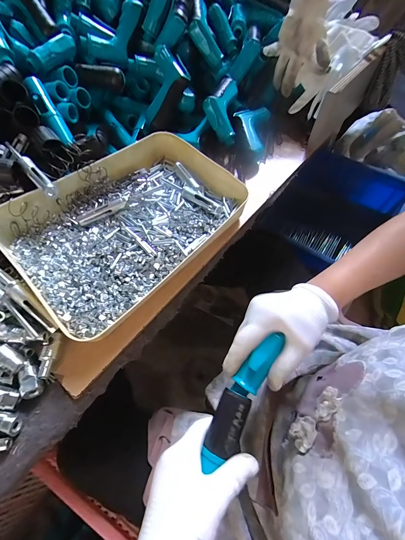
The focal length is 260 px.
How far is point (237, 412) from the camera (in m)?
0.26
